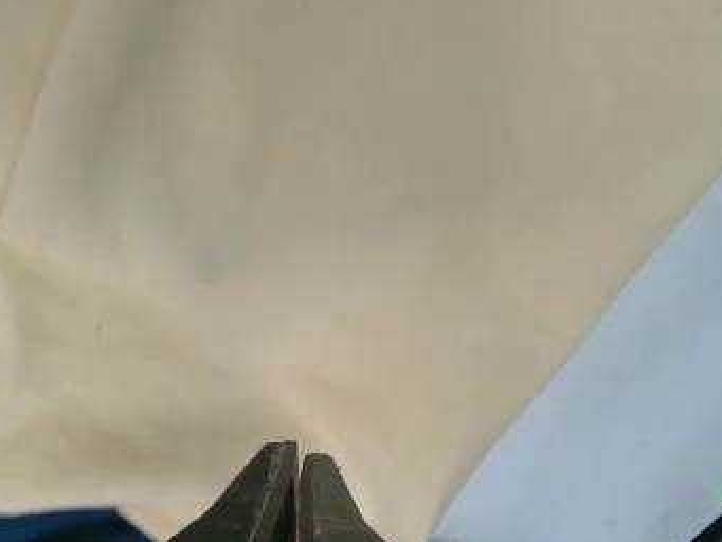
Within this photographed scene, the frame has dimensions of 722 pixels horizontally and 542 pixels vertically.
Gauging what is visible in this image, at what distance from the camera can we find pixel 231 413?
22.7 centimetres

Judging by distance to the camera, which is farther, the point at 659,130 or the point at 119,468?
the point at 119,468

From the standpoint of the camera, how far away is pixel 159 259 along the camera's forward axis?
0.642 feet

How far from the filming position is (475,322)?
21.7cm

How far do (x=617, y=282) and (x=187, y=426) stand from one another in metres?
0.121

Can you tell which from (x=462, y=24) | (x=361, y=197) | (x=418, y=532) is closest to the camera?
(x=462, y=24)

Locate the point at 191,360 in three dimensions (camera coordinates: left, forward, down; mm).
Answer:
(44, 215, 24)

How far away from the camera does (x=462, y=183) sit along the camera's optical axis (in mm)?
192

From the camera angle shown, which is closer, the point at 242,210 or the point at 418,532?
the point at 242,210

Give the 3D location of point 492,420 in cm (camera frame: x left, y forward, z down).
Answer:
(-3.8, 23.9, 4.3)

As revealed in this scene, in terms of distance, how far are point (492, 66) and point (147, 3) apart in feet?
0.227

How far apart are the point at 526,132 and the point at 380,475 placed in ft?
0.362

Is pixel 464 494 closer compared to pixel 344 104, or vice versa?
pixel 344 104

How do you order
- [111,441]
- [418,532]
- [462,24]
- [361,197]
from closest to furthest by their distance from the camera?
[462,24], [361,197], [111,441], [418,532]

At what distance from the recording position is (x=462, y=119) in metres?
0.183

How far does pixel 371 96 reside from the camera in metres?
0.178

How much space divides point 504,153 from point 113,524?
15.2 cm

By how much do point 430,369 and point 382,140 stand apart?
2.74 inches

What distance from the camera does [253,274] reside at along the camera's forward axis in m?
0.201

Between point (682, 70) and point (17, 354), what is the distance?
0.169 metres

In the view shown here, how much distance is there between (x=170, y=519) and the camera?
234mm

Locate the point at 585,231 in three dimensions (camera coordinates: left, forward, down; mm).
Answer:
(-53, 204, -9)

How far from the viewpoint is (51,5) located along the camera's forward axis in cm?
16.0
